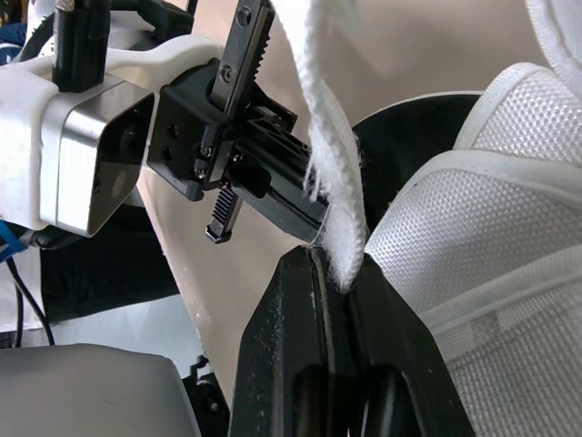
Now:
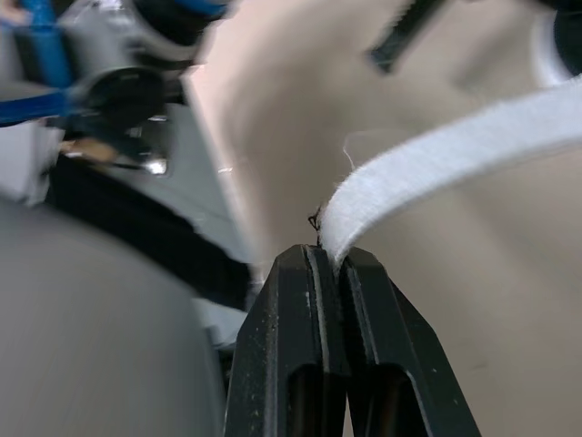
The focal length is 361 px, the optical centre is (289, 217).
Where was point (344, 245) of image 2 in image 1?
moved
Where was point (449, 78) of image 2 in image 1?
hidden
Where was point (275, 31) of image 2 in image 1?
hidden
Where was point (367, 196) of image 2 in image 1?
moved
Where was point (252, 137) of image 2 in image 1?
[175, 226]
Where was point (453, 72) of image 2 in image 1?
hidden
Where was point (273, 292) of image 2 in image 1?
on the gripper
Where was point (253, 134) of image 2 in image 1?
[174, 222]
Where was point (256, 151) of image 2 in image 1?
[180, 240]
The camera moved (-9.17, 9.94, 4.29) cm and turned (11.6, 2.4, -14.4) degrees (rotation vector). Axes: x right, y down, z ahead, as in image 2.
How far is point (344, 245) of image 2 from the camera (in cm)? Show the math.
Same point in image 1: it moved, so can't triangulate
Estimated depth ≈ 7.5 cm
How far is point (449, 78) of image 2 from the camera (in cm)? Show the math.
Same point in image 1: hidden, so can't triangulate
Estimated depth ≈ 16.0 cm
